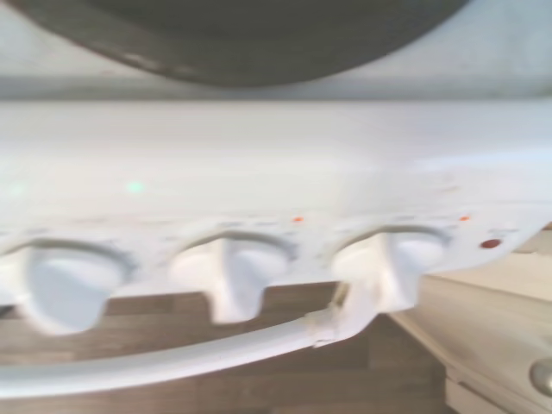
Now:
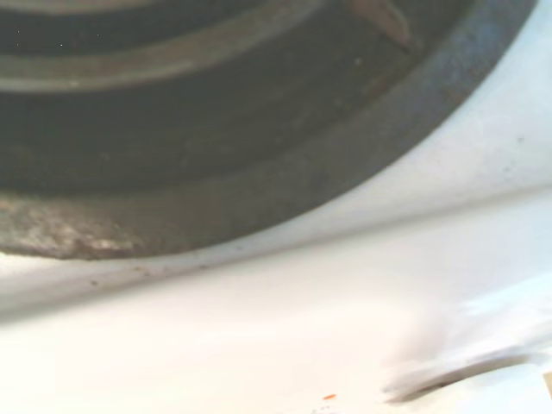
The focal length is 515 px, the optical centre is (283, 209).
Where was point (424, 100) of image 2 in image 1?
[404, 24]
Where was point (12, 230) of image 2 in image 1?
[119, 45]
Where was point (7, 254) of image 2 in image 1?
[110, 61]
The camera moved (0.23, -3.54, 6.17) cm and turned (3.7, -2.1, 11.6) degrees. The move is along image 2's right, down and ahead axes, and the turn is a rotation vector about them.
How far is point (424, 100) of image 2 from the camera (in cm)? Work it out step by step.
Match in image 1: (404, 24)
Lens distortion: small
Without the rotation = (404, 24) rotated by (-3.7, 2.1, -11.6) degrees = (385, 37)
Shift in y = 37 - 100 = -63 px
Pixels from centre = 37 - 209 = -172 px
Depth = (focal length · move down - pixels from centre · move ahead) / shift = (515 · (-3.54) - (-172) · 6.17) / (-63) = (-1823.1 - (-1061.24)) / (-63) = -761.86 / (-63) = 12.1 cm
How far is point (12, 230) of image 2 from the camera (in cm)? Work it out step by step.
Match in image 1: (119, 45)
Lens distortion: small
Without the rotation = (119, 45) rotated by (-3.7, 2.1, -11.6) degrees = (117, 116)
Shift in y = 116 - 230 = -114 px
Pixels from centre = 116 - 209 = -93 px
Depth = (focal length · move down - pixels from centre · move ahead) / shift = (515 · (-3.54) - (-93) · 6.17) / (-114) = (-1823.1 - (-573.81)) / (-114) = -1249.29 / (-114) = 11.0 cm
